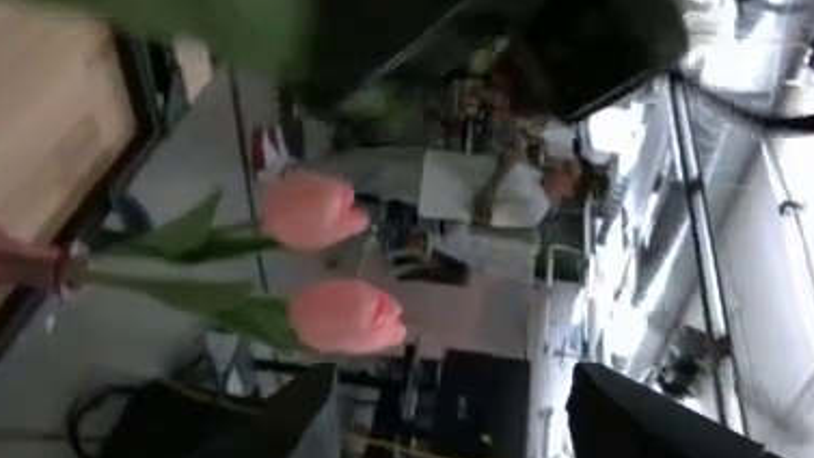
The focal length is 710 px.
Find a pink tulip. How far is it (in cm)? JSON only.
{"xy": [342, 312], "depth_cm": 31.8}
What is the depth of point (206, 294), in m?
0.351
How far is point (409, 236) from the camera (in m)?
5.485
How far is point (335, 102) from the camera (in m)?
0.165
